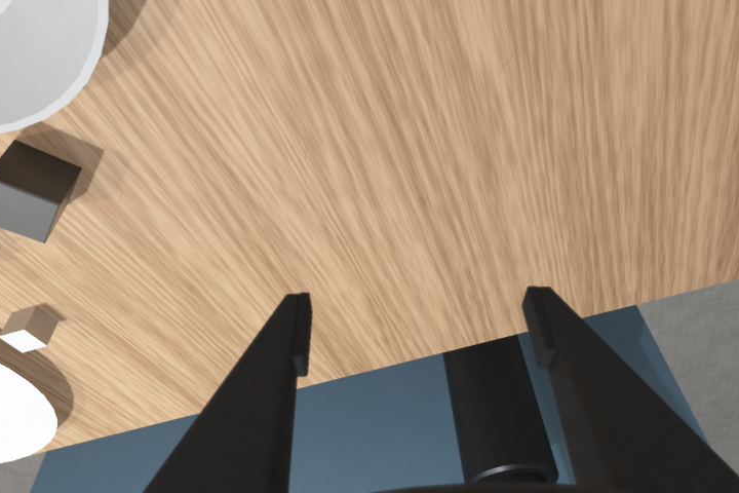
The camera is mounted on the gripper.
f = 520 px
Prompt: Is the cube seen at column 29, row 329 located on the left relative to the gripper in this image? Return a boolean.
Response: true

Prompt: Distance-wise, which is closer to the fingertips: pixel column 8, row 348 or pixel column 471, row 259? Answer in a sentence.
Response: It's pixel column 471, row 259.

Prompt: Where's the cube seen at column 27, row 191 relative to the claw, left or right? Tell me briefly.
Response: Going by the photo, left.

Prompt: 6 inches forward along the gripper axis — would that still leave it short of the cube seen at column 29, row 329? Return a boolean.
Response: false

